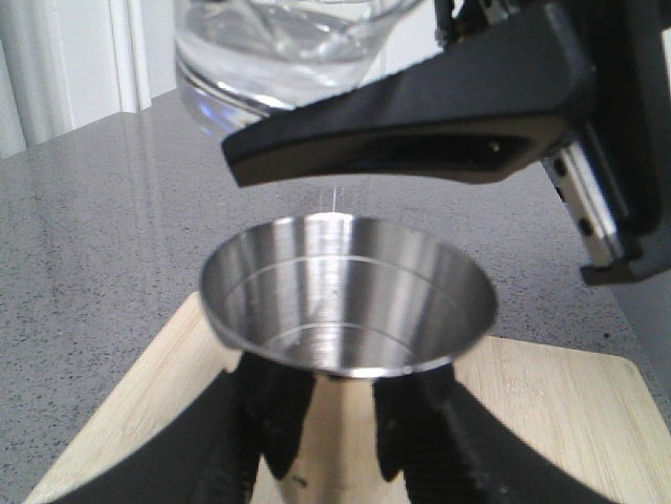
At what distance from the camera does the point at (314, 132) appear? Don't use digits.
eleven centimetres

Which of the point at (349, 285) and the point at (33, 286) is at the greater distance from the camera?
the point at (33, 286)

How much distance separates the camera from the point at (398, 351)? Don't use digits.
eleven centimetres

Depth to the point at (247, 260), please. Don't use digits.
ten centimetres

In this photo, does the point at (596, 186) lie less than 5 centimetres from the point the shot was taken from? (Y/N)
N

